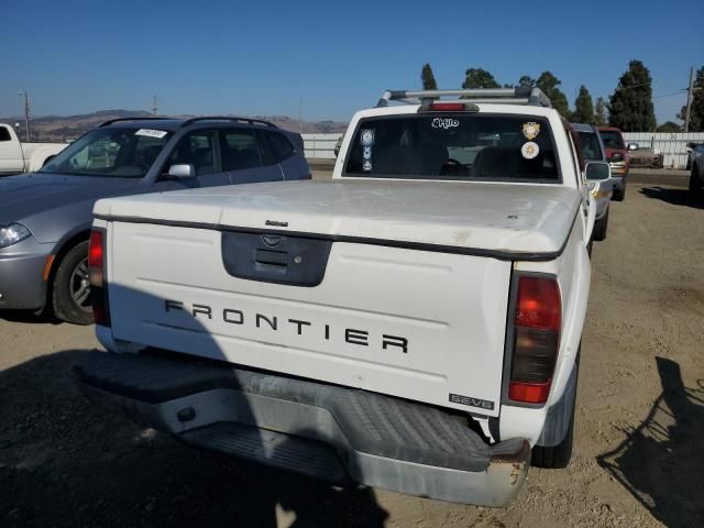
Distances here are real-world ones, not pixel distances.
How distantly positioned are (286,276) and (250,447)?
72 cm

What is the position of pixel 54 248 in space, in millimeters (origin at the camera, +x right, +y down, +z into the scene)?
(-2457, -132, 4773)

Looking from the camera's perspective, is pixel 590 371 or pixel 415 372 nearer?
pixel 415 372

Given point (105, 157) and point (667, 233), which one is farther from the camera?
point (667, 233)

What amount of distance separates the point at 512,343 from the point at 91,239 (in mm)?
1976

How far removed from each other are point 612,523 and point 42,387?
11.8 feet

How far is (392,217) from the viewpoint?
223cm

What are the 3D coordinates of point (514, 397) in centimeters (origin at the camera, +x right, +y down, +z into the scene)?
(58, 48, 207)

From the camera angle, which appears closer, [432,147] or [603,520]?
[603,520]

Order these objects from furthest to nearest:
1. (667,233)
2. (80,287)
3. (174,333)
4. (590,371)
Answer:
(667,233) > (80,287) > (590,371) > (174,333)

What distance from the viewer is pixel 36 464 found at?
122 inches

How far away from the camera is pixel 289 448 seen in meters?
2.34

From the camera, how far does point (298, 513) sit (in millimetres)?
2762

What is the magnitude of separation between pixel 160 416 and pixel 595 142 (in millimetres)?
9761

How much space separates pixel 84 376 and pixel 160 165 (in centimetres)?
355

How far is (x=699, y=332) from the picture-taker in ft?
17.2

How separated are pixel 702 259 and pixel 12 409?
8644mm

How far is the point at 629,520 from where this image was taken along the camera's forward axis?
2.69 metres

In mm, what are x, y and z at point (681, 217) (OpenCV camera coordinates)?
(7032, -998, 12336)

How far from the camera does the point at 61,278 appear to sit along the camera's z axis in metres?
4.90

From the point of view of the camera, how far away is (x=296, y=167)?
310 inches

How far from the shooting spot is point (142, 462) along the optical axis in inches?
124

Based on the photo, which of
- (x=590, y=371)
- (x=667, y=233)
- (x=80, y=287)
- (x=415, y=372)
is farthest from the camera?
(x=667, y=233)
